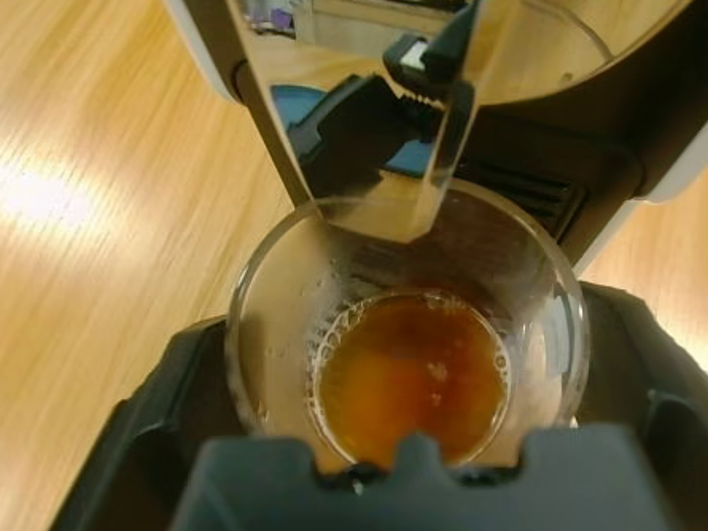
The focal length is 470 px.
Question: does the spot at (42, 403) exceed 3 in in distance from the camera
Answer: yes

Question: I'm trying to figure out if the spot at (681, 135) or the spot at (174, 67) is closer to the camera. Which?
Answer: Going with the spot at (681, 135).

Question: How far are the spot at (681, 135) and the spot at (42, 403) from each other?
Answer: That's roughly 10 in.

